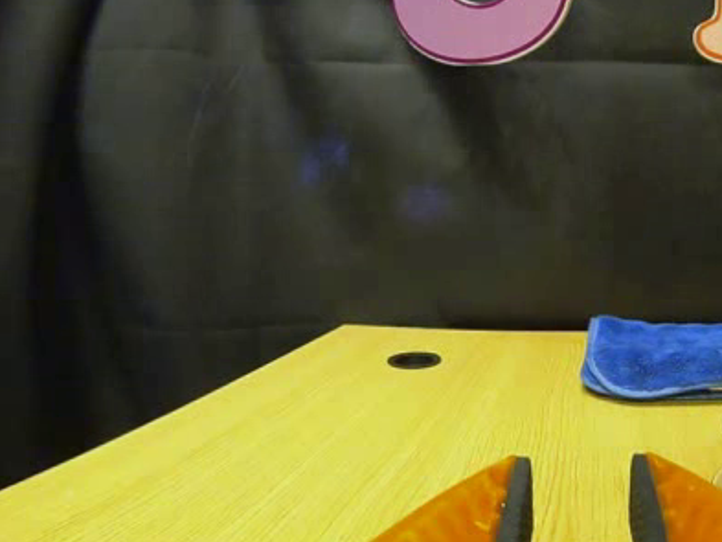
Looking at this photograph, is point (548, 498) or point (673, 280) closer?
point (548, 498)

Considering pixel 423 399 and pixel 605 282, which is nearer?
pixel 423 399

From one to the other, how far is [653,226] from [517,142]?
0.184 metres

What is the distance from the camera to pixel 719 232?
540mm

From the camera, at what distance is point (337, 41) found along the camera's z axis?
66.5cm

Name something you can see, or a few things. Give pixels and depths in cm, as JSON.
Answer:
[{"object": "wooden table", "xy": [289, 473], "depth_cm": 33.9}]

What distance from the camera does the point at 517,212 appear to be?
24.69 inches

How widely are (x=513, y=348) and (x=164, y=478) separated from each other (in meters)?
0.397

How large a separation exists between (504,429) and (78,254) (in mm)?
542

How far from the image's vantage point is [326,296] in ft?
2.428

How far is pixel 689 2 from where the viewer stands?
491 mm

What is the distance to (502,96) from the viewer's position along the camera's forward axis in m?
0.604

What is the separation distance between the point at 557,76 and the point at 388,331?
1.268ft

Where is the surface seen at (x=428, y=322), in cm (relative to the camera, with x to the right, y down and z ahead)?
(7.9, 7.0, 70.0)

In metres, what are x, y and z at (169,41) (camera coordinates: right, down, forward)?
(-0.257, -0.296, 0.650)

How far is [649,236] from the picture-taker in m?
0.573

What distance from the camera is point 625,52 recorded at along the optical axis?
0.535m

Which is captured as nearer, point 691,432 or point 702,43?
point 691,432
